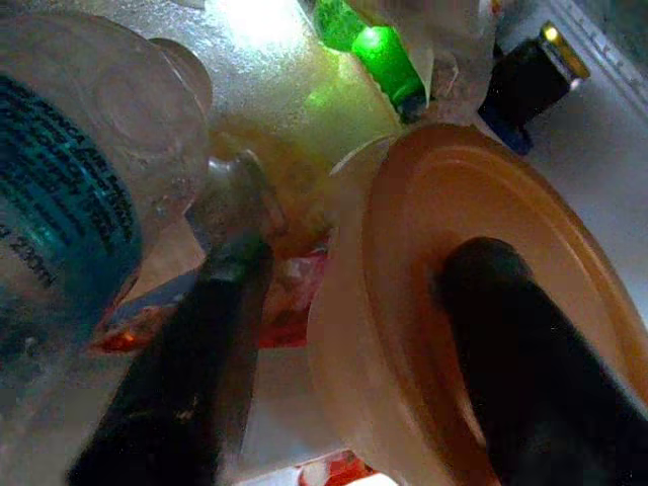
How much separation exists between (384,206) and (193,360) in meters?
0.050

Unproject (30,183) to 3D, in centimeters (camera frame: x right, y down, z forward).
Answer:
(-5.6, -1.1, 7.7)

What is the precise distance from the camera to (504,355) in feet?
0.222

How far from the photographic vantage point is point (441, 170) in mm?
116

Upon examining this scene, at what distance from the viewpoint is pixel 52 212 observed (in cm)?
7.8

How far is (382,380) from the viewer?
0.253 feet

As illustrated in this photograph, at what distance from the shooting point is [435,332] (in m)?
0.085

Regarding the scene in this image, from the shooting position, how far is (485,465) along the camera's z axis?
0.235 feet

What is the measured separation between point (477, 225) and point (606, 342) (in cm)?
6.0

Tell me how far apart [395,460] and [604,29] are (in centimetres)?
46.2

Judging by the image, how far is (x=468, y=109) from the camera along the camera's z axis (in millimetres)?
332

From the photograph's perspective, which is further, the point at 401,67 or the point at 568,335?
the point at 401,67

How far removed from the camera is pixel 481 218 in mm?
123

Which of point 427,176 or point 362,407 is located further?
point 427,176

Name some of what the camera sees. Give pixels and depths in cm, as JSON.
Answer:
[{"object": "tan lid", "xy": [405, 305], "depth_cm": 8.3}]

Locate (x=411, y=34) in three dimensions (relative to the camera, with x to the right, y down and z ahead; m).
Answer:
(0.048, -0.119, 0.238)

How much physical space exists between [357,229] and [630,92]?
42.5 cm

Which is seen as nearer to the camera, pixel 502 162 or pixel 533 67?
pixel 502 162
